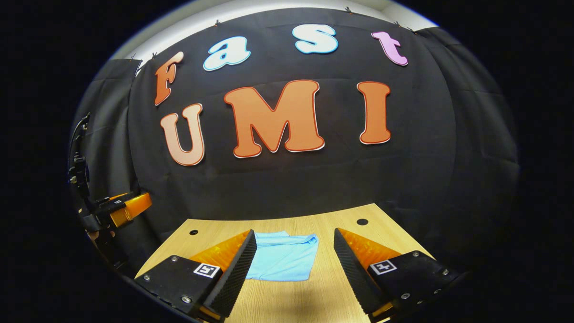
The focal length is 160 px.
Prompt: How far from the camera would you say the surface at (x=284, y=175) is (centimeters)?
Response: about 66.9 cm

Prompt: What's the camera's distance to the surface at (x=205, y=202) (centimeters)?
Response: about 73.1 cm

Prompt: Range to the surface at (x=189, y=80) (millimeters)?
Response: about 552 mm

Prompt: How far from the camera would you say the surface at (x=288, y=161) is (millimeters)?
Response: about 647 mm

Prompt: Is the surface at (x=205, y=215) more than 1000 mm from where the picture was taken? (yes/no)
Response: no

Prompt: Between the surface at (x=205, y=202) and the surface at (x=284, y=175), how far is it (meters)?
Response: about 0.479 m

